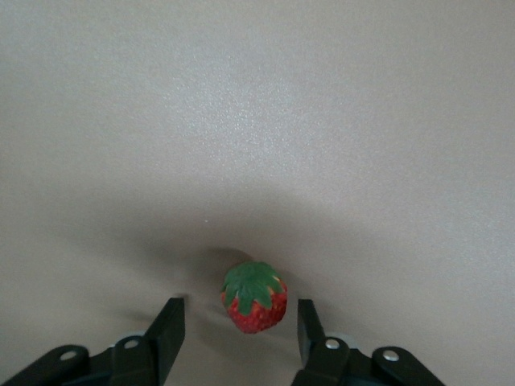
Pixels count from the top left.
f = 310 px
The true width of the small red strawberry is 29 mm.
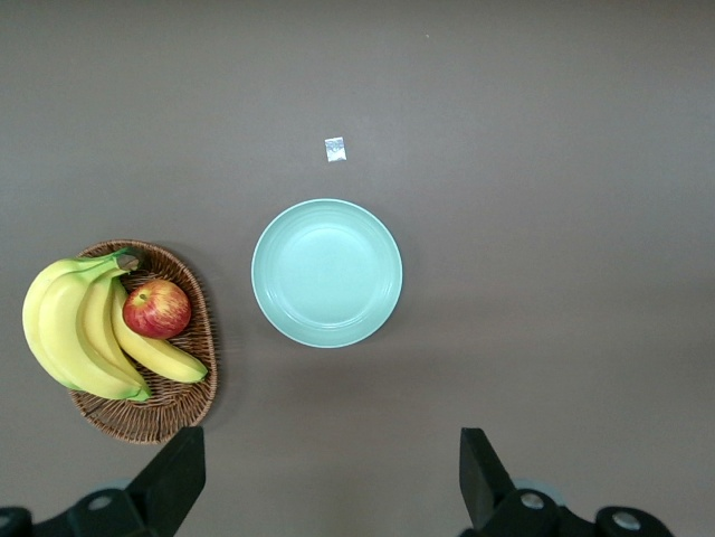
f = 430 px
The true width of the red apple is 76 mm.
